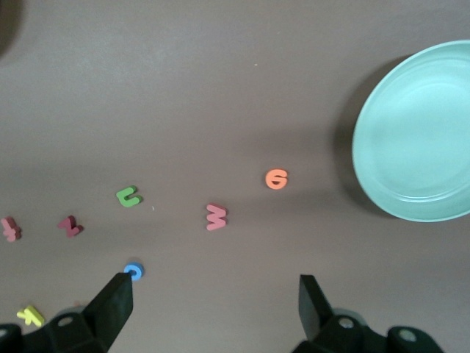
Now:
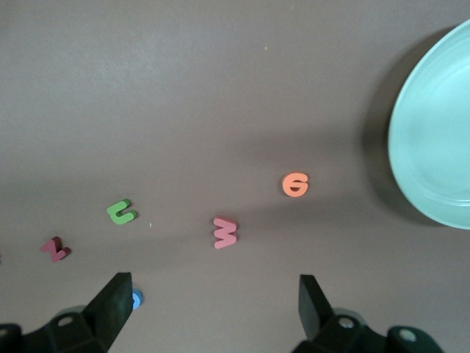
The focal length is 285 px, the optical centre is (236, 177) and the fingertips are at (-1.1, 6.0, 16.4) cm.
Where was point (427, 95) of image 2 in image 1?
[386, 110]
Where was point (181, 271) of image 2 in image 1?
[177, 248]
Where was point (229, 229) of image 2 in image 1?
[219, 214]
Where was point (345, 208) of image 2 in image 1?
[318, 201]
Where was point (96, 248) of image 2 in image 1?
[106, 226]
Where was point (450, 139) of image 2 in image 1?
[404, 147]
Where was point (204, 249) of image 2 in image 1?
[198, 231]
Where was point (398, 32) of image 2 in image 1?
[365, 57]
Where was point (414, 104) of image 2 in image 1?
[375, 117]
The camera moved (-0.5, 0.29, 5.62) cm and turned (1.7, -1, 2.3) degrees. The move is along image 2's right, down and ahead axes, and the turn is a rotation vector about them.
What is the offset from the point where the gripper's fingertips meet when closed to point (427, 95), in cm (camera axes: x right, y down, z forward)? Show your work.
Same point in image 1: (386, 110)
Lens distortion: small
Without the rotation = (386, 110) rotated by (-1.7, 1, -2.3) degrees = (389, 112)
Shift in x = 389 − 427 = -38 px
Pixels from centre = 389 − 236 = 153 px
Depth = (focal length × move right − pixels from centre × move ahead) ÷ shift = (285 × (-0.5) − 153 × 5.62) ÷ (-38) = (-142.5 − 859.86) ÷ (-38) = -1002.36 ÷ (-38) = 26.4 cm
Right of the camera ≈ 17.9 cm
Down from the camera ≈ -7.6 cm
Offset = (right, down, depth) − fingertips = (17.9, -7.6, 26.4) − (-1.1, 6.0, 16.4) = (19.0, -13.6, 10.0) cm
Is that point where the fingertips would close? no
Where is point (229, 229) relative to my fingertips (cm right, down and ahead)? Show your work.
Same point in image 1: (219, 214)
Lens distortion: small
Without the rotation = (219, 214) rotated by (-1.7, 1, -2.3) degrees = (226, 223)
Shift in y = 223 − 229 = -6 px, too small to triangulate
Depth ≈ 30.7 cm
Right of the camera = (x − centre x) × depth ÷ focal length = (229 − 236) × 30.7 ÷ 285 = -0.8 cm
Down from the camera = (y − centre y) × depth ÷ focal length = (229 − 177) × 30.7 ÷ 285 = 5.6 cm
Offset = (right, down, depth) − fingertips = (-0.8, 5.6, 30.7) − (-1.1, 6.0, 16.4) = (0.3, -0.4, 14.3) cm
Is that point where the fingertips would close? no
